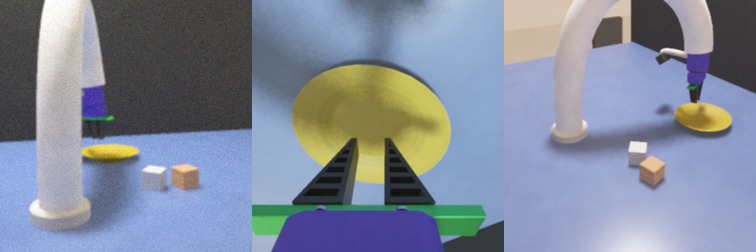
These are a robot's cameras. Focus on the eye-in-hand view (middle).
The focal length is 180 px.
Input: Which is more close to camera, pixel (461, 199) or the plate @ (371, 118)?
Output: The plate @ (371, 118).
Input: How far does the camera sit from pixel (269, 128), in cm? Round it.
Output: 20 cm.
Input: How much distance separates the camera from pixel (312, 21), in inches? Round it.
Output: 5 in.
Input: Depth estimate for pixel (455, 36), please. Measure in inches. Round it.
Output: 5 in.
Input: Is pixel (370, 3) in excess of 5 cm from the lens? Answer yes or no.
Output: Yes.
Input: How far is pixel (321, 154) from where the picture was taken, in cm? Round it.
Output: 20 cm.
